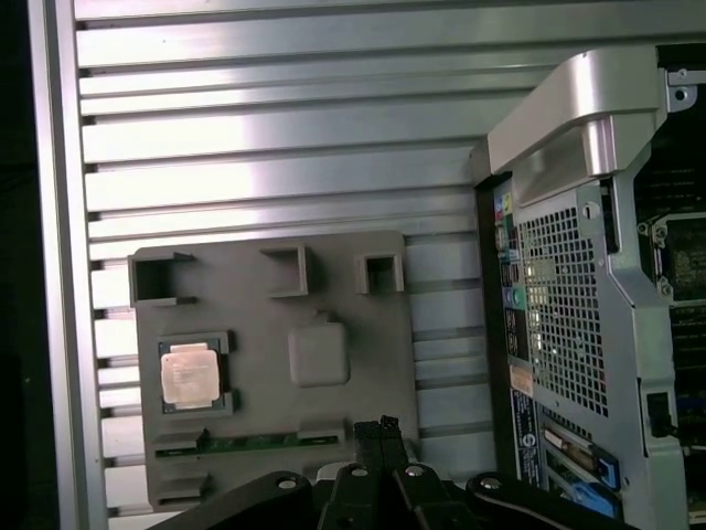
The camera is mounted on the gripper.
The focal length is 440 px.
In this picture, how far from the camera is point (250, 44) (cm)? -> About 36.3 cm.
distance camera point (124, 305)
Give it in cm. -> About 35.6 cm.
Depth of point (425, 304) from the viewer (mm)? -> About 362 mm.
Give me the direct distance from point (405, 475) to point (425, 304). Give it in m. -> About 0.255 m.
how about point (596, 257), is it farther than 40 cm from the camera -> No.
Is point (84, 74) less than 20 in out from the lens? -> Yes.
